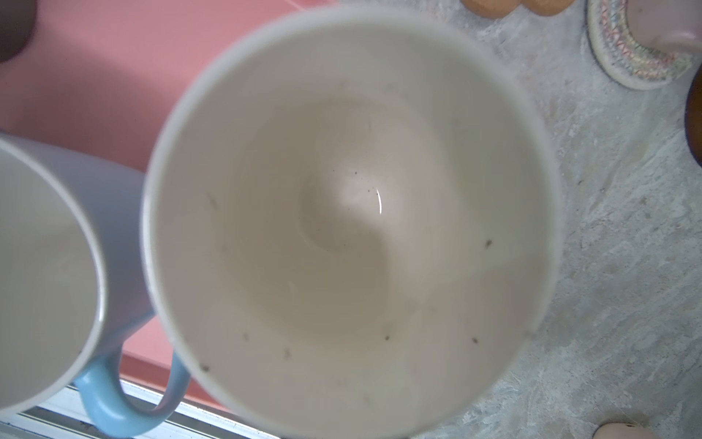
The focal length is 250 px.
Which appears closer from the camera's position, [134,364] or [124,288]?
[124,288]

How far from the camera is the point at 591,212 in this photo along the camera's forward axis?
0.689 ft

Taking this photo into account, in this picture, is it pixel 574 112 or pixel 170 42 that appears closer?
pixel 170 42

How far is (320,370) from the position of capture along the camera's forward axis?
6.7 cm

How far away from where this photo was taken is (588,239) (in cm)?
21.2

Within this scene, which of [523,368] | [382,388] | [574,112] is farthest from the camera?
[523,368]

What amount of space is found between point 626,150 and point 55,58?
0.426 metres

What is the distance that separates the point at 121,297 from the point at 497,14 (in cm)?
27.4

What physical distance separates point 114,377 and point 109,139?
0.490 feet

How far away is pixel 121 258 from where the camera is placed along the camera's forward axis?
8.1 cm

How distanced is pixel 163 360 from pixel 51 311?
97 millimetres

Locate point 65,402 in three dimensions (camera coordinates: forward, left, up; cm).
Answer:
(18.1, 20.3, -11.6)

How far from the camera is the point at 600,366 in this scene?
0.229 metres

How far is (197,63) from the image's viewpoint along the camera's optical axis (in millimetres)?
166

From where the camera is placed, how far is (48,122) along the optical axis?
0.526 feet

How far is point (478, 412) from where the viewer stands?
0.220 m

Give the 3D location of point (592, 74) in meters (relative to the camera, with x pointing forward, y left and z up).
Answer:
(0.196, -0.201, 0.118)
